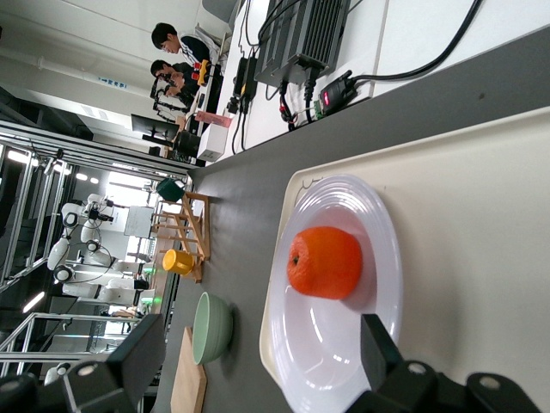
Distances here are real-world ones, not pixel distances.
The distance from the point at x=443, y=26 to the point at x=389, y=106 is 80 millimetres.
Comparing how far the point at x=408, y=86 and the point at x=456, y=206 are from the camera, the farther is the point at x=408, y=86.
Of the point at x=389, y=106 and the point at x=448, y=95, the more distant from the viewpoint is the point at x=389, y=106.
